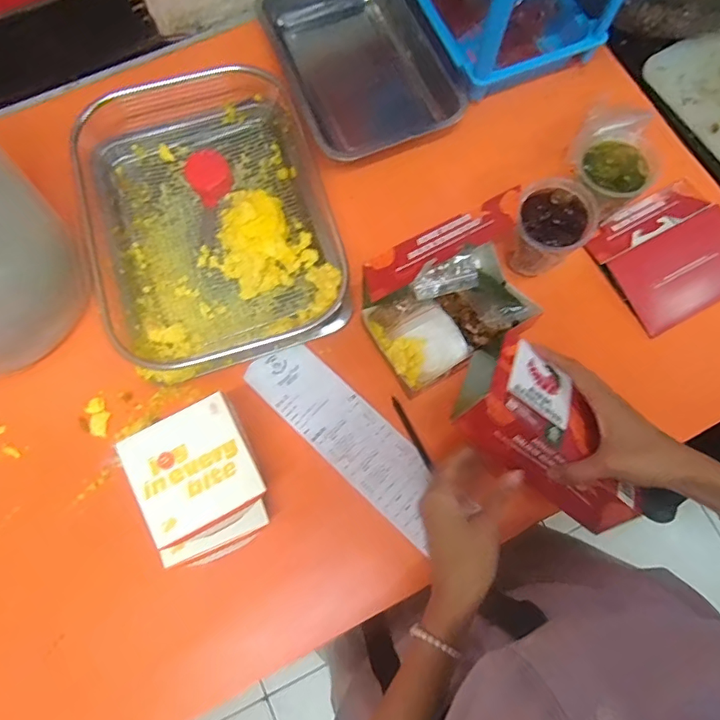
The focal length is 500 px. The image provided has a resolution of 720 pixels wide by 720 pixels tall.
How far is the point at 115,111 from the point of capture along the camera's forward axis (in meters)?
0.645

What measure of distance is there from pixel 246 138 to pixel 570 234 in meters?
0.447

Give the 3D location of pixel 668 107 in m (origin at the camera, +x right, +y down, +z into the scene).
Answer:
(0.443, -0.363, 0.720)

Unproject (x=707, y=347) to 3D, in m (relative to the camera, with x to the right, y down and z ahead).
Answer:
(0.479, -0.018, 0.691)

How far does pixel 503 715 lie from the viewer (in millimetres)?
249

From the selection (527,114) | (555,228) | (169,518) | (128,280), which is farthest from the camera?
(527,114)

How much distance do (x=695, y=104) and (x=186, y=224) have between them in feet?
2.383

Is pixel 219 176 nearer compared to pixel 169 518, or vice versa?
pixel 169 518

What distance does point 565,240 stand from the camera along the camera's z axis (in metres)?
0.549

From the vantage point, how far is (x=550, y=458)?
44.1 cm

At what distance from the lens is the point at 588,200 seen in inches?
22.10

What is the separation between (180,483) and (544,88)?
2.286 feet

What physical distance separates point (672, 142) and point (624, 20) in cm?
18.5

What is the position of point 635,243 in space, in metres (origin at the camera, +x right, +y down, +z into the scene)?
(0.358, -0.151, 0.650)

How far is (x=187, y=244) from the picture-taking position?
654mm

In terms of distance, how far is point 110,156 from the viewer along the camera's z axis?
2.158 ft

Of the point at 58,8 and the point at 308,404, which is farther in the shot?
the point at 58,8

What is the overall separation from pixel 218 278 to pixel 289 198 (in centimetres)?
14.5

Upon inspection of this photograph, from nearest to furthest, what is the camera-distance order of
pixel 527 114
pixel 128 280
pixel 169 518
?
pixel 169 518, pixel 128 280, pixel 527 114

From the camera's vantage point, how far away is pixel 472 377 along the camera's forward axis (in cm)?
52.8

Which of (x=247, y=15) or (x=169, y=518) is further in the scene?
(x=247, y=15)

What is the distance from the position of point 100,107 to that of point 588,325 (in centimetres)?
72.7

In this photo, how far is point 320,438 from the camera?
0.574 meters
